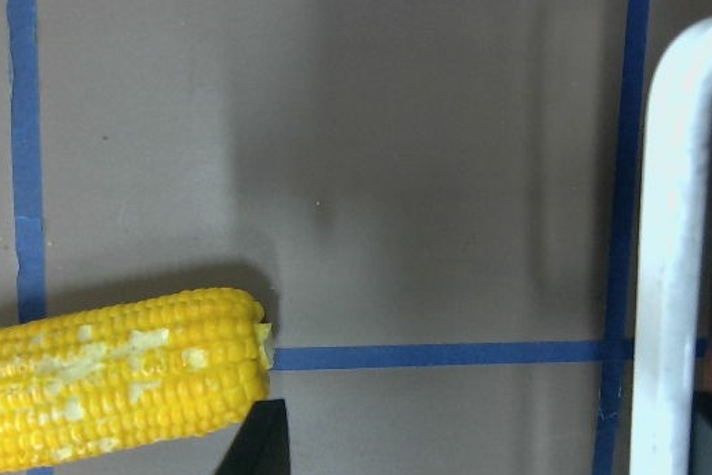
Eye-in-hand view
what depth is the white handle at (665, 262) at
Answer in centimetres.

13.4 cm.

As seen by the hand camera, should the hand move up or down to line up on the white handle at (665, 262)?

Up.

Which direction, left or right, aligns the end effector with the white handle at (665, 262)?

Right.

